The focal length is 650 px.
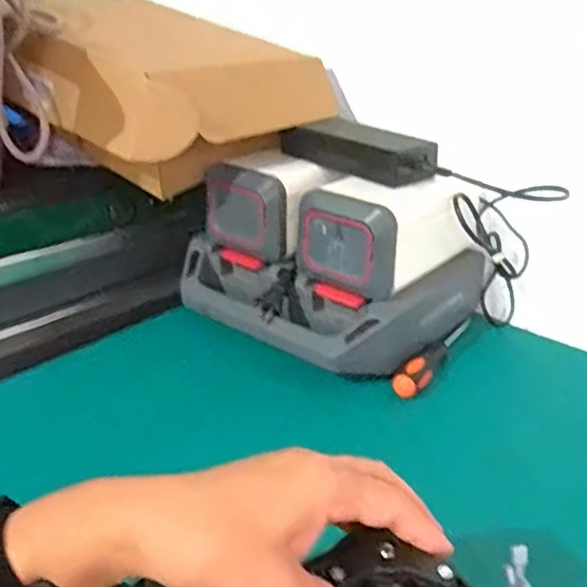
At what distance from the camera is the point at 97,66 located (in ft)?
2.149

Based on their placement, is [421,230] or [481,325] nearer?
[421,230]

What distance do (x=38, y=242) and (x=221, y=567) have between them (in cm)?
53.1

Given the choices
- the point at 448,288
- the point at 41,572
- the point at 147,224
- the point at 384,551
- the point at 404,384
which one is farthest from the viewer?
the point at 147,224

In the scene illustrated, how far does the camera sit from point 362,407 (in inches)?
24.94

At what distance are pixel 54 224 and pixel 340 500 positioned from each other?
55.0cm

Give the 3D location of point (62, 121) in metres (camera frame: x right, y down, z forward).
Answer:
(-0.238, -0.178, 0.700)

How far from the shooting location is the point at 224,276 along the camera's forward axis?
0.746m

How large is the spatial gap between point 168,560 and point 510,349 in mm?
524

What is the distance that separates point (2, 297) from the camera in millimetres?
693

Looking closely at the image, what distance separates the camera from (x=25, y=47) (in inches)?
27.15

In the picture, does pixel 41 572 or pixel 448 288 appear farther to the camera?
pixel 448 288

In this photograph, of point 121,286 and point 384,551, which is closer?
point 384,551

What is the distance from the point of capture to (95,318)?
2.602 ft

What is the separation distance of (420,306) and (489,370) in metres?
0.110

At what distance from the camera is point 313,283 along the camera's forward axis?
2.175 feet

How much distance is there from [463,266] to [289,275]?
20.0 centimetres

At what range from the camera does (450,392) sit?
64.2 centimetres

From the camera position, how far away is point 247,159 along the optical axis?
695mm

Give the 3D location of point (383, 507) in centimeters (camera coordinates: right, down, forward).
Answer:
(4.0, 9.6, 28.8)

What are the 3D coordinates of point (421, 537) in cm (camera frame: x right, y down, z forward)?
(6.0, 11.6, 30.1)

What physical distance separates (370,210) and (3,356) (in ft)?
1.373

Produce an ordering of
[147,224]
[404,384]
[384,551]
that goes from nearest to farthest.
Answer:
1. [384,551]
2. [404,384]
3. [147,224]
